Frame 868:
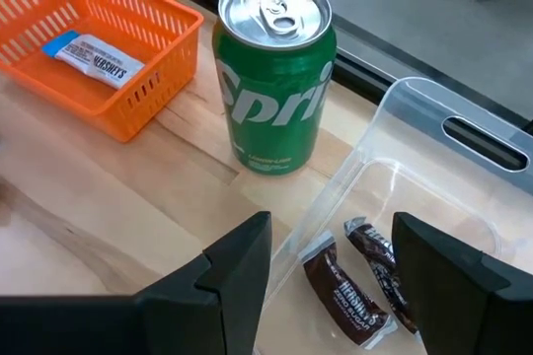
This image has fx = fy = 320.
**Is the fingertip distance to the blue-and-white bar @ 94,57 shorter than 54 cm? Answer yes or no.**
Yes.

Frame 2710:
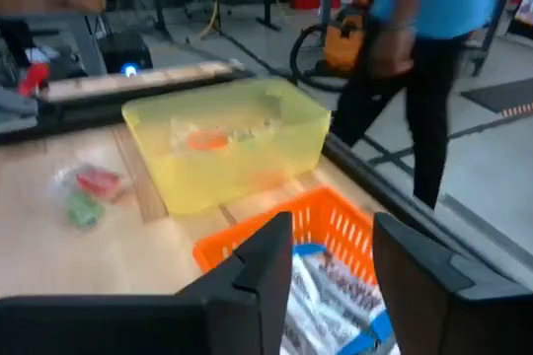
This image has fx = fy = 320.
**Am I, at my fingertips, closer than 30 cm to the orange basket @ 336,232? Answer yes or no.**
Yes.

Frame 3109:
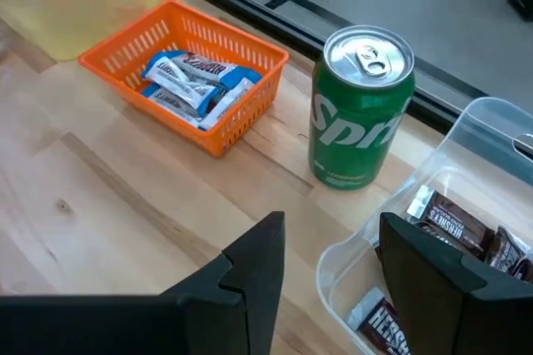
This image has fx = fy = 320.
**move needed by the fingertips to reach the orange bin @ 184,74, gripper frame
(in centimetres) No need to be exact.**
13 to the left, 4 up, 23 forward

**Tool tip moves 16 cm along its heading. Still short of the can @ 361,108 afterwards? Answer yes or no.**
No.

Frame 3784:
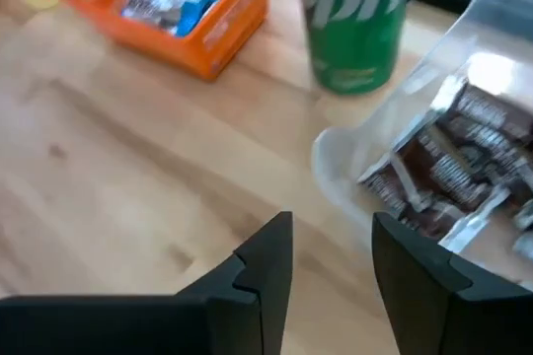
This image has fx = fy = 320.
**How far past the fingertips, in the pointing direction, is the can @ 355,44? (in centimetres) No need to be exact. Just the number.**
11

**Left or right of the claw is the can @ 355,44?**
right

